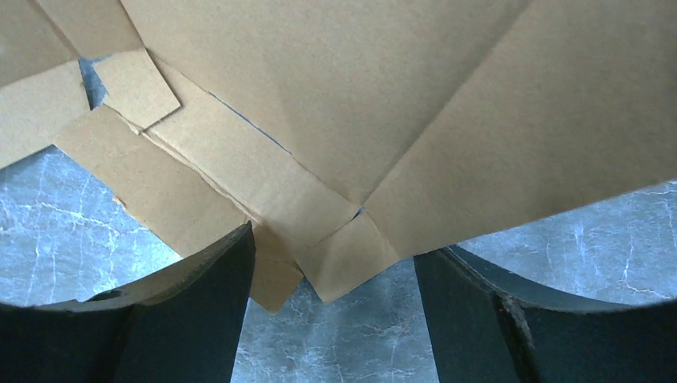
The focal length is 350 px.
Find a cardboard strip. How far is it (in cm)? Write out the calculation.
Pixel: (43, 101)
Endpoints: (25, 79), (50, 144)
Apparent size = sqrt((50 - 25)^2 + (144 - 79)^2) = 70 px
Physical size ≈ 3.3 cm
Depth = focal length * physical size / apparent size = 350 * 3.3 / 70 = 16.5 cm
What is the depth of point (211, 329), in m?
0.098
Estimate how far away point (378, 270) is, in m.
0.158
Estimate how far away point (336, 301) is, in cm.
15.7
